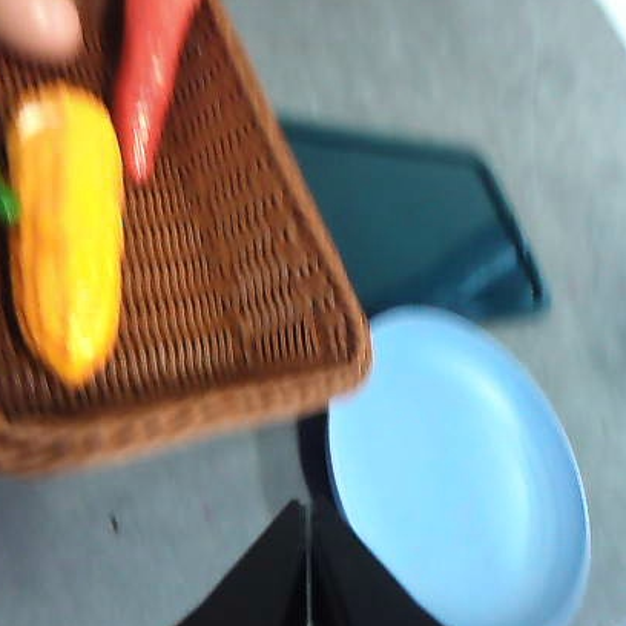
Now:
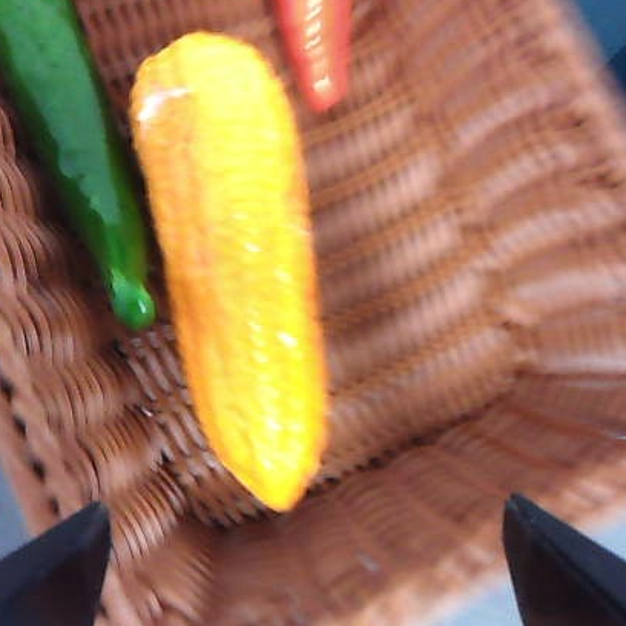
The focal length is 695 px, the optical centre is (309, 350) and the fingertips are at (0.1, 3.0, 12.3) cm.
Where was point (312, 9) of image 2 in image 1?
[140, 114]
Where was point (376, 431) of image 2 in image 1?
[141, 374]
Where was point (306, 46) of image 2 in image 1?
[132, 134]
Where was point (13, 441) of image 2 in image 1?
out of view
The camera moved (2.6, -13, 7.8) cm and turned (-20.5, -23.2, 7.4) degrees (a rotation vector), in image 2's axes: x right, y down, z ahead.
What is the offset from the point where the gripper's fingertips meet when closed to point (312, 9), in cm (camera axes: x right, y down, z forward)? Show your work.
Match in image 1: (140, 114)
Lens distortion: small
Corrected for the turn = (140, 114) rotated by (20.5, 23.2, -7.4) degrees = (370, -196)
Parallax in y = -196 - 9 = -205 px
Pixels from centre = -196 - 350 = -546 px
Depth = (focal length × move down - pixels from centre × move ahead) / parallax = (695 × (-13) - (-546) × 7.8) / (-205) = (-9035 - (-4258.8)) / (-205) = -4776.2 / (-205) = 23.3 cm
Right of the camera = (x - centre x) × depth / focal length = (312 - 309) × 23.3 / 695 = 0.1 cm
Down from the camera = (y - centre y) × depth / focal length = (9 - 350) × 23.3 / 695 = -11.4 cm
From the fingertips = (right, down, depth) - fingertips = (0.1, -11.4, 23.3) - (0.1, 3.0, 12.3) = (0.0, -14.4, 11.0) cm
Is that point where the fingertips would close? no
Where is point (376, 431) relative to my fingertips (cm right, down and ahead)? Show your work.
Match in image 1: (141, 374)
Lens distortion: small
Corrected for the turn = (141, 374) rotated by (20.5, 23.2, -7.4) degrees = (415, 120)
Parallax in y = 120 - 431 = -311 px
Pixels from centre = 120 - 350 = -230 px
Depth = (focal length × move down - pixels from centre × move ahead) / parallax = (695 × (-13) - (-230) × 7.8) / (-311) = (-9035 - (-1794)) / (-311) = -7241 / (-311) = 23.3 cm
Right of the camera = (x - centre x) × depth / focal length = (376 - 309) × 23.3 / 695 = 2.2 cm
Down from the camera = (y - centre y) × depth / focal length = (431 - 350) × 23.3 / 695 = 2.7 cm
From the fingertips = (right, down, depth) - fingertips = (2.2, 2.7, 23.3) - (0.1, 3.0, 12.3) = (2.1, -0.3, 11.0) cm
Is that point where the fingertips would close? no
